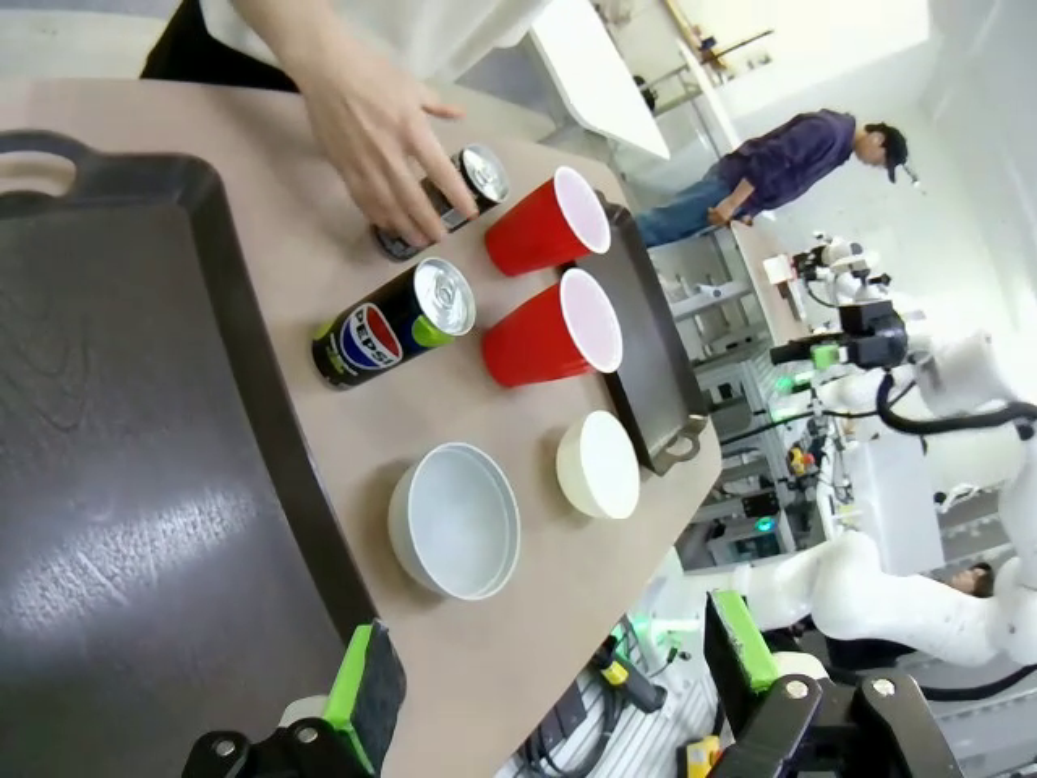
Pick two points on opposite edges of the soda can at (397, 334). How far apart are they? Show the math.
Actual size: about 4.8 cm
Edge pixels: (373, 293), (412, 359)
Size in the image = sqrt((412 - 373)^2 + (359 - 293)^2) = 77 px
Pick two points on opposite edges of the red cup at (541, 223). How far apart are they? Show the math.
Actual size: about 8.3 cm
Edge pixels: (521, 200), (573, 260)
Size in the image = sqrt((573 - 521)^2 + (260 - 200)^2) = 79 px
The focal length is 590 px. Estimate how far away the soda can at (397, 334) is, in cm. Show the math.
Depth = focal length * actual size / size in the image = 590 * 4.8 / 77 = 36.8 cm
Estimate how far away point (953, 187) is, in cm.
337.9
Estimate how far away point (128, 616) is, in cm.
24.8
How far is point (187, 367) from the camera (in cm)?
31.9
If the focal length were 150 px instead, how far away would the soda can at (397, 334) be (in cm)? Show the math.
Depth = focal length * actual size / size in the image = 150 * 4.8 / 77 = 9.4 cm
